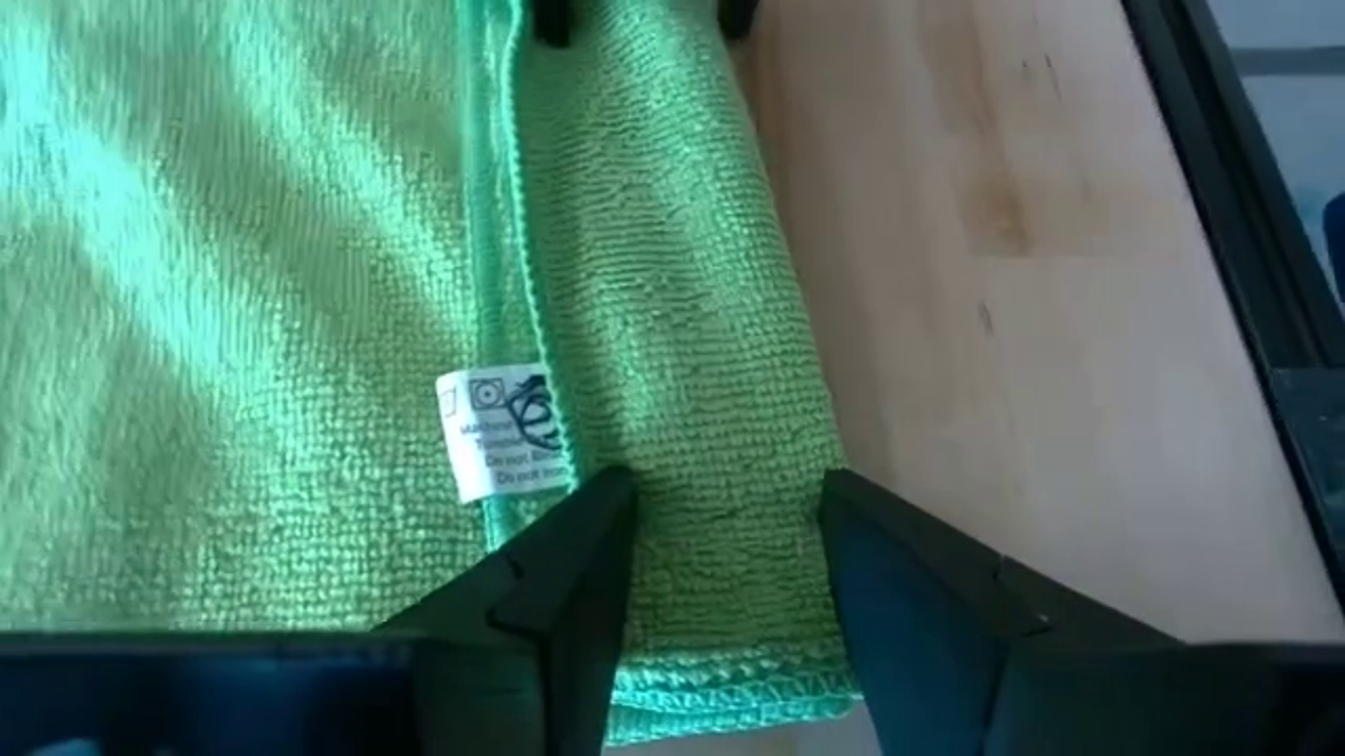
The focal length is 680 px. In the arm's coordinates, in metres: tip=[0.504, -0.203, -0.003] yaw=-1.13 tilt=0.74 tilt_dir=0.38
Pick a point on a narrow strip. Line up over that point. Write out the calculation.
Narrow strip: at (663, 334)
Going straight down, the gripper lands at: (741, 502)
Gap right in the image ≈ -0.013 m
Gap up in the image ≈ 0.026 m
Image right, in the arm's axes = (cos(yaw), sin(yaw)) = (cos(-1.13), sin(-1.13)) = (0.427, -0.904)
Image up, in the arm's axes = (-sin(yaw), cos(yaw)) = (0.904, 0.427)
Move = gap right · image right + gap up · image up = -0.013 · (0.427, -0.904) + 0.026 · (0.904, 0.427) = (0.018, 0.023) m
New position = tip + move = (0.504, -0.203) + (0.018, 0.023) = (0.522, -0.180) m
Length of the move = √(0.018² + 0.023²) = 0.029 m
Lined up before moving (within 0.02 m)? 0.029 ≥ 0.02, so no
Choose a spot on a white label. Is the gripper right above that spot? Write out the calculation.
White label: at (505, 433)
Going straight down, the gripper lands at: (741, 502)
Gap right in the image ≈ -0.038 m
Gap up in the image ≈ 0.010 m
Image right, in the arm's axes = (cos(yaw), sin(yaw)) = (cos(-1.13), sin(-1.13)) = (0.427, -0.904)
Image up, in the arm's axes = (-sin(yaw), cos(yaw)) = (0.904, 0.427)
Move = gap right · image right + gap up · image up = -0.038 · (0.427, -0.904) + 0.010 · (0.904, 0.427) = (-0.007, 0.039) m
New position = tip + move = (0.504, -0.203) + (-0.007, 0.039) = (0.497, -0.164) m
Length of the move = √((-0.007)² + 0.039²) = 0.040 m
Lined up (within 0.02 m)? 0.040 ≥ 0.02, so no
